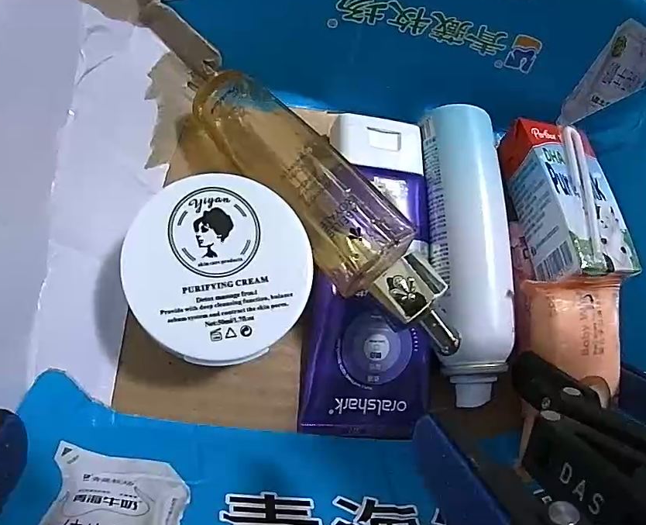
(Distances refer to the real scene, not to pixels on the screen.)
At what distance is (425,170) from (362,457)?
0.414ft

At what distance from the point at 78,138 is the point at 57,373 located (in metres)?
0.088

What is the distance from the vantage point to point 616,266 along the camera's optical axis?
7.38 inches

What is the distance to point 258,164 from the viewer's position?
0.622ft

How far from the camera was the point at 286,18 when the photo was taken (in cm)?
18.8

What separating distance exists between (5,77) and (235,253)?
9.5 centimetres

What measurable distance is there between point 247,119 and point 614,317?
7.29 inches

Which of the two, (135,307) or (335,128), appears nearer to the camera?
(135,307)

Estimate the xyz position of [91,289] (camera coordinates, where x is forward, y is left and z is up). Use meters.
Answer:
(0.164, 0.086, -0.010)

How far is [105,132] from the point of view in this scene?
166mm

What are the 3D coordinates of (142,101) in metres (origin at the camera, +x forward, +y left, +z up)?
(0.179, 0.072, 0.067)

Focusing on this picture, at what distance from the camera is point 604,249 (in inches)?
7.47

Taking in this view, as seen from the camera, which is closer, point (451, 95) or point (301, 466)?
point (301, 466)

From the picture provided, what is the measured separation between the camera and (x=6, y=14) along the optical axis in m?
0.105

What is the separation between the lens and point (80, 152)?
6.15 inches

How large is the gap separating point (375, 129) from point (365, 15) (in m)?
0.051

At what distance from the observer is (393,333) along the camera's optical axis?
7.76 inches

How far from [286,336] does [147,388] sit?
60 mm

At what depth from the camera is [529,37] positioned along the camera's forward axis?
195 millimetres

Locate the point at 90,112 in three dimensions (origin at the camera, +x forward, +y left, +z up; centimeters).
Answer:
(15.8, 8.5, 5.8)
